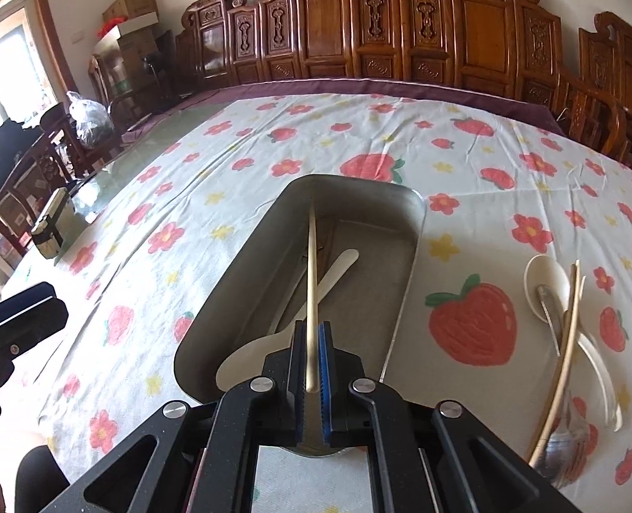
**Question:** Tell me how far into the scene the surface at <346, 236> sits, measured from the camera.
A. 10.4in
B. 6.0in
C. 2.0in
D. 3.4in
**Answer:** A.

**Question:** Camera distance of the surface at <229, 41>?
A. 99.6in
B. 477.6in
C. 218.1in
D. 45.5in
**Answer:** D.

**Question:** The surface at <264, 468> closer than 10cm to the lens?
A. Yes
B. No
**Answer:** B.

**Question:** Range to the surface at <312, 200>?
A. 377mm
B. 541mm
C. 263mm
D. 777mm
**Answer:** C.

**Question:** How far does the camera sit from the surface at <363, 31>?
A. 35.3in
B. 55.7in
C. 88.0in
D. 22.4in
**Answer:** A.

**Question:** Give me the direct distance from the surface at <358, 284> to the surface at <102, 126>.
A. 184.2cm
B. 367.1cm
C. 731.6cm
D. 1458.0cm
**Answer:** A.

